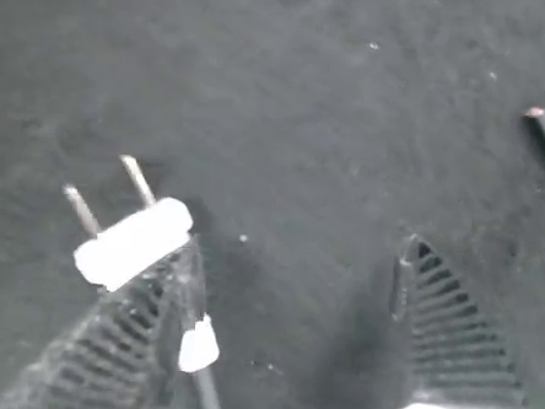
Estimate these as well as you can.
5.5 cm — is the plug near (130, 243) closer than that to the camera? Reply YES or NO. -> NO
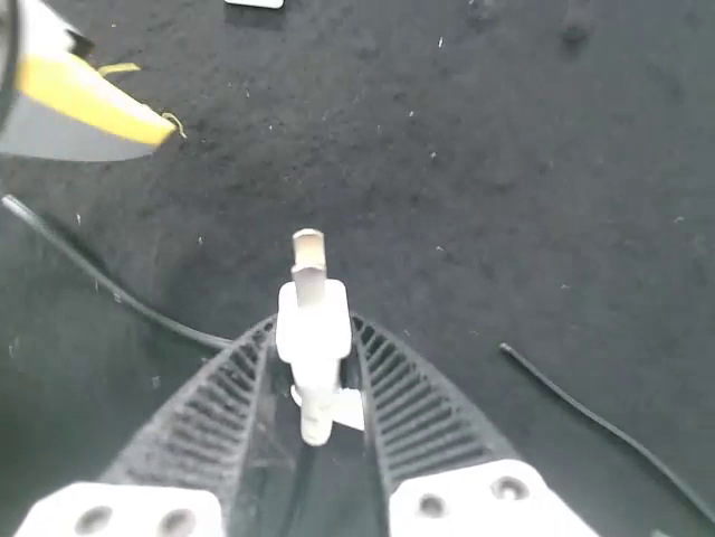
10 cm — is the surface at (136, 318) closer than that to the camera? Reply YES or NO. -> NO
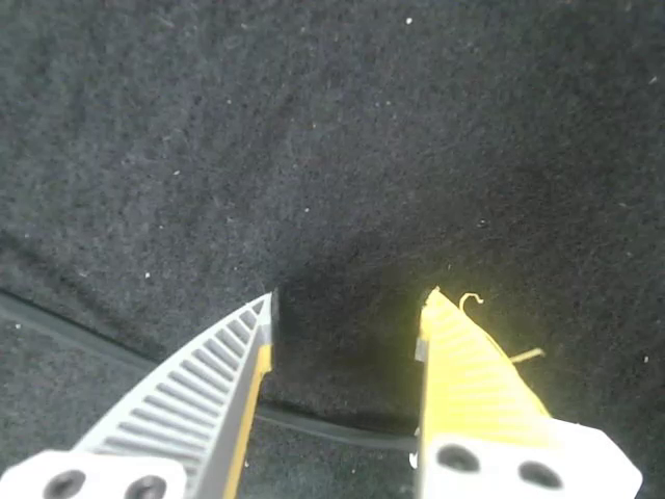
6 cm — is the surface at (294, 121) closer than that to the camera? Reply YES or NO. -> NO
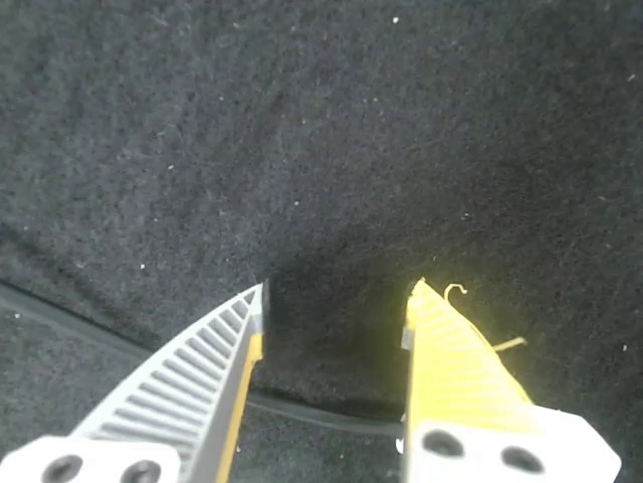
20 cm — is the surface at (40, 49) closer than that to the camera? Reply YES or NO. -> YES
